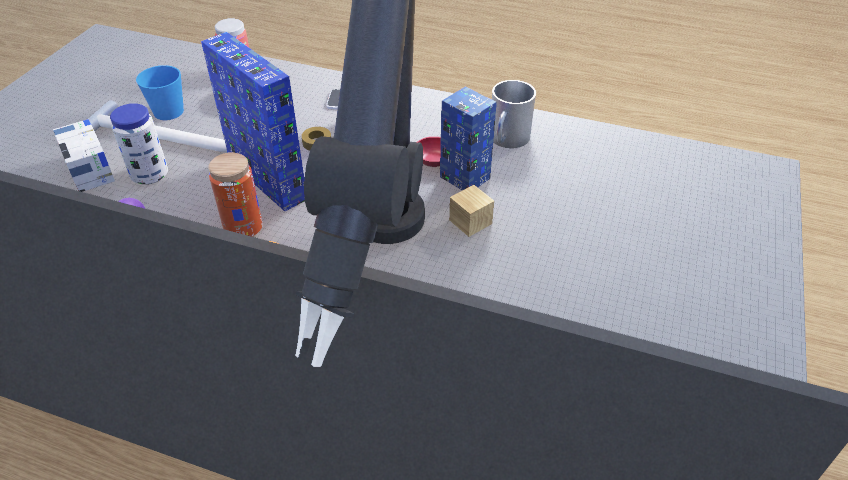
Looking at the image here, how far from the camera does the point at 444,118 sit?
1.288 metres

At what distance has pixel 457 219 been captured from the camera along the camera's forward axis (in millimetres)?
1277

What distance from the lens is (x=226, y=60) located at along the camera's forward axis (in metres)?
1.192

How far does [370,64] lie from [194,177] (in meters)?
0.622

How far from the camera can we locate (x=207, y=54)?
1.243 metres

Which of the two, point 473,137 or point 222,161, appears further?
point 473,137

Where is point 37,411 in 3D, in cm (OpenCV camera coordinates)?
(-95.6, 42.4, 177.3)

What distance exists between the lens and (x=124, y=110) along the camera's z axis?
130.2 centimetres

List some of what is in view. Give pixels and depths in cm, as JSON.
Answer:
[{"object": "box", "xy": [84, 155], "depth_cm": 132.2}, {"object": "cup", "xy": [164, 97], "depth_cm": 147.9}]

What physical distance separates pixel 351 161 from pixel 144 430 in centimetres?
108.6

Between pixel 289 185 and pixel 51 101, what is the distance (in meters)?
0.678

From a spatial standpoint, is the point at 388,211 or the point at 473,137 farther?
the point at 473,137

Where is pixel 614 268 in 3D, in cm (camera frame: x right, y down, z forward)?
(32.3, 4.8, 121.7)

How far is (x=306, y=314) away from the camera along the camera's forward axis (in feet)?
2.995

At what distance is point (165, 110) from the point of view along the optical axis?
4.939ft

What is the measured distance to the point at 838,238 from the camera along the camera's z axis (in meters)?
2.216

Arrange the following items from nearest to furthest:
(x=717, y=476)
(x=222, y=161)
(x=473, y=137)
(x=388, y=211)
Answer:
(x=388, y=211) < (x=717, y=476) < (x=222, y=161) < (x=473, y=137)

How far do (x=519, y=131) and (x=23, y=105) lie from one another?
3.532ft
